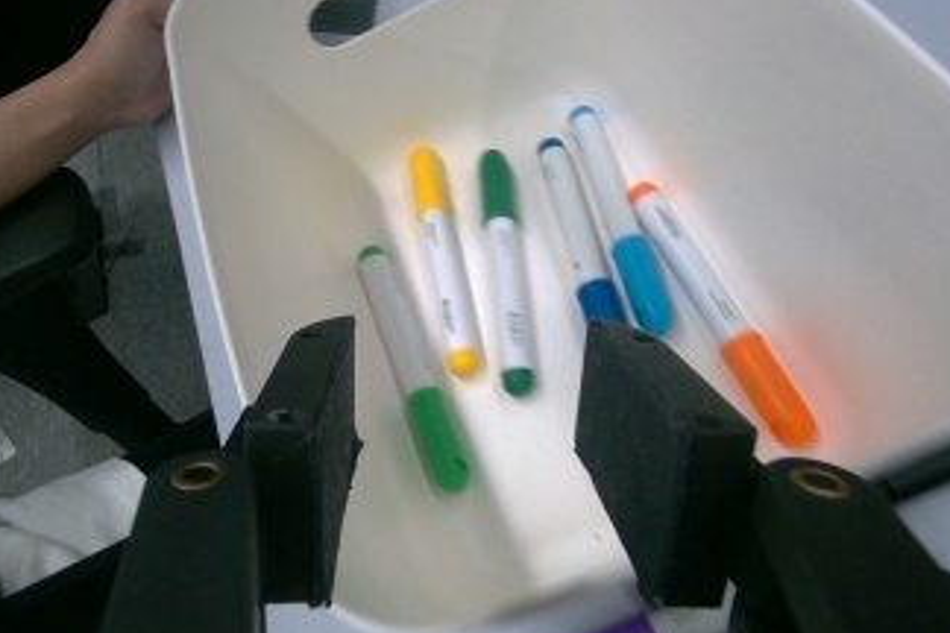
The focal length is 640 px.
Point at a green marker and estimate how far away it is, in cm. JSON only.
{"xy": [517, 353], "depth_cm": 28.3}
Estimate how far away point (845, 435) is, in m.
0.226
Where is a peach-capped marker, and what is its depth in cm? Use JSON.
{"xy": [781, 405], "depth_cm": 23.4}
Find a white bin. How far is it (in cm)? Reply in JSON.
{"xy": [837, 168], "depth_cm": 19.3}
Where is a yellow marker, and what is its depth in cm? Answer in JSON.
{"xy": [435, 209], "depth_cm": 32.3}
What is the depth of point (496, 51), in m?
0.319
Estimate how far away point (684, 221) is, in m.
0.288
